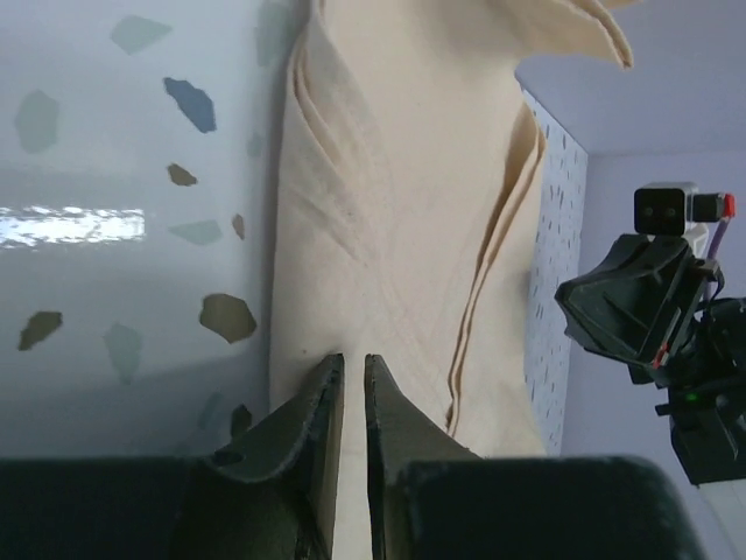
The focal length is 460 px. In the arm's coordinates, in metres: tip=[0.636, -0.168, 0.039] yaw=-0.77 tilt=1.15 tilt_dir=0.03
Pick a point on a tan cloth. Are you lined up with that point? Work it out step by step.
Tan cloth: pixel (413, 140)
Going straight down, the gripper lands at: (324, 353)
Offset right in the image ≈ 0.068 m
Offset up in the image ≈ 0.080 m
Image right, in the arm's axes = (cos(yaw), sin(yaw)) = (cos(-0.77), sin(-0.77)) = (0.718, -0.696)
Image up, in the arm's axes = (-sin(yaw), cos(yaw)) = (0.696, 0.718)
Move = offset right × image right + offset up × image up = 0.068 × (0.718, -0.696) + 0.080 × (0.696, 0.718) = (0.105, 0.010) m
Goal = tip + move = (0.636, -0.168) + (0.105, 0.010) = (0.741, -0.158) m
Distance to move = √(0.105² + 0.010²) = 0.105 m
Lined up (within 0.02 m)? 0.105 ≥ 0.02, so no
